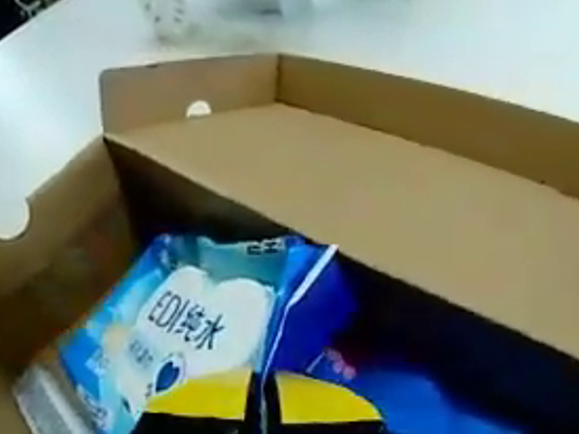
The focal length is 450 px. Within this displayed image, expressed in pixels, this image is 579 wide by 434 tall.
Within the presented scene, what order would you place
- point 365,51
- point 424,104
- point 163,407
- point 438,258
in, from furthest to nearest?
point 365,51 > point 424,104 > point 438,258 > point 163,407

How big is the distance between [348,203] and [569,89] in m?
0.247

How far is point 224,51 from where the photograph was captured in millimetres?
496

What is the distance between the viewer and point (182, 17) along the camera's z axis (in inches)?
22.54

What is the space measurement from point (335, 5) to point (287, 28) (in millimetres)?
74

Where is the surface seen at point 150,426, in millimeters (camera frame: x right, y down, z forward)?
(-27, 43, 79)

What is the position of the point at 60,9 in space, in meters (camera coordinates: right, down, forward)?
(-0.714, -0.632, 1.144)

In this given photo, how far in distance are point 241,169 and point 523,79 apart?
26.0cm

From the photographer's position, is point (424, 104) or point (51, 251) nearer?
point (51, 251)

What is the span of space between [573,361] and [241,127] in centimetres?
22.6

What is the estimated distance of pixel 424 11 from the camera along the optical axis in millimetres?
441

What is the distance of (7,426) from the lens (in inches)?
6.67

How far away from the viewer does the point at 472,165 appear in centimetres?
24.6

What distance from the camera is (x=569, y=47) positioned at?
1.081ft

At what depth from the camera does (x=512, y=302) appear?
0.122 metres

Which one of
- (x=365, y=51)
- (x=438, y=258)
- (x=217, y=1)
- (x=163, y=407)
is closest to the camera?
(x=163, y=407)

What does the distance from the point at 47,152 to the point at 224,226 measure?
368mm

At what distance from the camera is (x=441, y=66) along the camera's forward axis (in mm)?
359

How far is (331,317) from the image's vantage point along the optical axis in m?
0.139

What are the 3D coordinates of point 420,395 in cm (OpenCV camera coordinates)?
(4.4, 6.0, 13.8)

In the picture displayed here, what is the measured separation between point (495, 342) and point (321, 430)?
0.065m

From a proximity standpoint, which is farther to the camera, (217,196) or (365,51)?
(365,51)

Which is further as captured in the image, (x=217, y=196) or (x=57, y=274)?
(x=57, y=274)
